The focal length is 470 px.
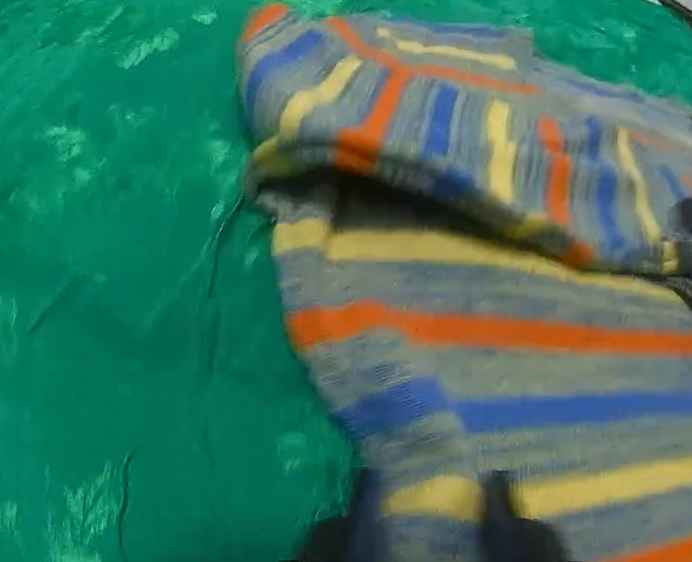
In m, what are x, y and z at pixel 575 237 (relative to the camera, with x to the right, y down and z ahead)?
(0.086, -0.019, 0.162)

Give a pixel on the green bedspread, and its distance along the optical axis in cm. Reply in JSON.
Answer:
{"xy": [53, 257], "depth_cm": 14.9}

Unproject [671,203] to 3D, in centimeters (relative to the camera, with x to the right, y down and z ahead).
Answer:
(16.8, -4.9, 20.2)

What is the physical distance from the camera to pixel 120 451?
11.3 centimetres

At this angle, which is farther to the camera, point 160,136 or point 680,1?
point 680,1

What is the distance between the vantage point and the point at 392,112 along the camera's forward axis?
169 millimetres

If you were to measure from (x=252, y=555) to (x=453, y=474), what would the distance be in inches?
2.21

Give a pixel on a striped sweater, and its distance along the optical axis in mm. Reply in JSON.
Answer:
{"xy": [587, 347], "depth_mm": 145}

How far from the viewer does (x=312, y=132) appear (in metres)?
0.153

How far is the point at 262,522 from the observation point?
0.349 feet

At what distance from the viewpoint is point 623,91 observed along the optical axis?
0.292 m

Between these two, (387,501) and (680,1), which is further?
(680,1)

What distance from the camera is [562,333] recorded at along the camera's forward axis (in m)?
0.148

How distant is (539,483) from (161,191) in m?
0.167

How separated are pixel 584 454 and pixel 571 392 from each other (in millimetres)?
21

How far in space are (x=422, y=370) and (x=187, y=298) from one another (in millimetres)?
78

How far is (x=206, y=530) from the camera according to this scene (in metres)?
0.103

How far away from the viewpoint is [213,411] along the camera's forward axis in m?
0.123

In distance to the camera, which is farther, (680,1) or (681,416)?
(680,1)
